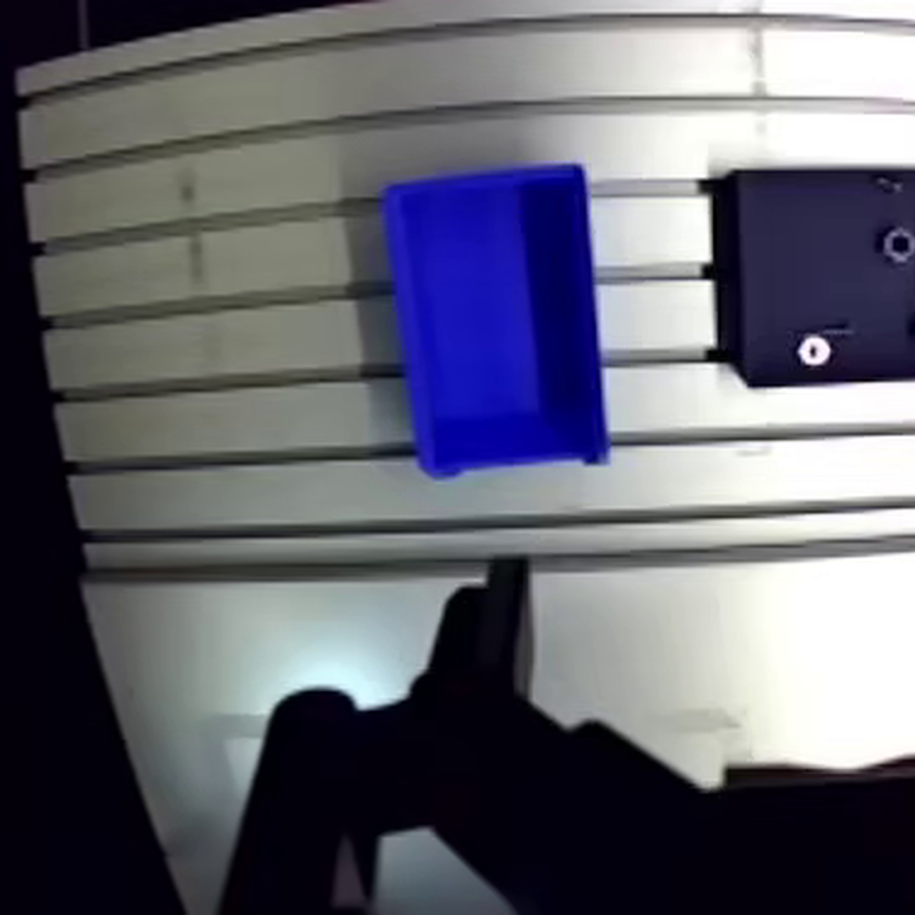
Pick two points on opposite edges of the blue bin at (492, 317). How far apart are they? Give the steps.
Real size ~ 10.2 cm
Edge pixels: (401, 329), (597, 312)
Apparent size = sqrt((597 - 401)**2 + (329 - 312)**2) = 197 px
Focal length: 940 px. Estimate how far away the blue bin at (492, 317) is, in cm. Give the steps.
Distance = focal length * real size / apparent size = 940 * 10.2 / 197 = 48.7 cm
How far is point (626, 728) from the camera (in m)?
0.614
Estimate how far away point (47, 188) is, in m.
0.508
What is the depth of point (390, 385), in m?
0.554
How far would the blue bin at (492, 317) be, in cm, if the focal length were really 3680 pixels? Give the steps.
Distance = focal length * real size / apparent size = 3680 * 10.2 / 197 = 190.5 cm
